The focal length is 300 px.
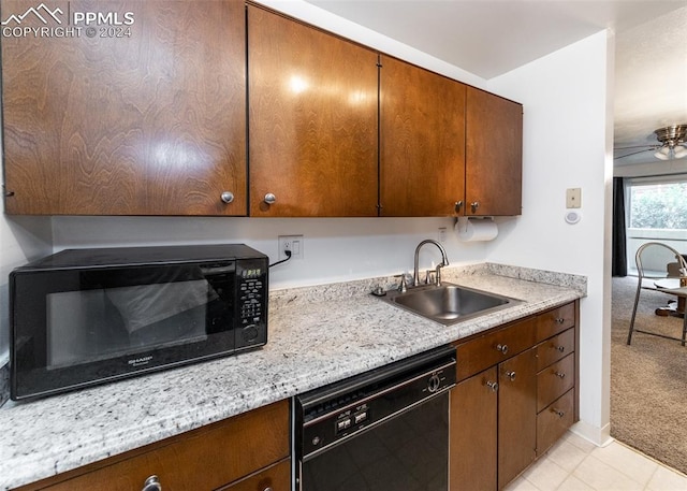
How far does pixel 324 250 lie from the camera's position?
5.07 ft

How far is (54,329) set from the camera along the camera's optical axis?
681 millimetres

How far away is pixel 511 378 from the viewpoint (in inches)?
52.8

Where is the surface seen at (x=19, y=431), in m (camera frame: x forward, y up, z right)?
(0.59, -0.37, -0.64)

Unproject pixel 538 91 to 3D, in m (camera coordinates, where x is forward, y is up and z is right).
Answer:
(1.92, 0.99, 1.26)

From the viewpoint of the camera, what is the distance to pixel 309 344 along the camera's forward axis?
3.28 feet

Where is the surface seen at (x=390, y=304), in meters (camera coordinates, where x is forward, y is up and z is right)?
(1.46, -0.29, 0.23)

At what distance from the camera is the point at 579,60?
1719mm

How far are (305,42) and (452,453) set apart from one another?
1.66 m

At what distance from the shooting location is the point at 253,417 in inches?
29.1

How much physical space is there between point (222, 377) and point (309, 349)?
0.89 feet

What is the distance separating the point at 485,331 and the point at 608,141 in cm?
135

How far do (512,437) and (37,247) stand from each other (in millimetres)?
1988

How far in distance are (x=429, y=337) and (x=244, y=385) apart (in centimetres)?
64

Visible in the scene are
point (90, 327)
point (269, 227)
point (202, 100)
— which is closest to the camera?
point (90, 327)

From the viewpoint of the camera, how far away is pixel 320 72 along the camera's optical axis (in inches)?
44.6

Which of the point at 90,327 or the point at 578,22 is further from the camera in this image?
the point at 578,22

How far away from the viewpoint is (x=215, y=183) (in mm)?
943

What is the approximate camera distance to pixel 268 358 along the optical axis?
2.94ft

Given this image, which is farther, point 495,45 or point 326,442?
point 495,45

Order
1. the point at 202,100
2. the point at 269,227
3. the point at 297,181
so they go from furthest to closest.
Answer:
the point at 269,227 > the point at 297,181 > the point at 202,100

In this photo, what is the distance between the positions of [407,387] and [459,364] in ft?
0.96

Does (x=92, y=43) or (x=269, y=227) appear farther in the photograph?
(x=269, y=227)
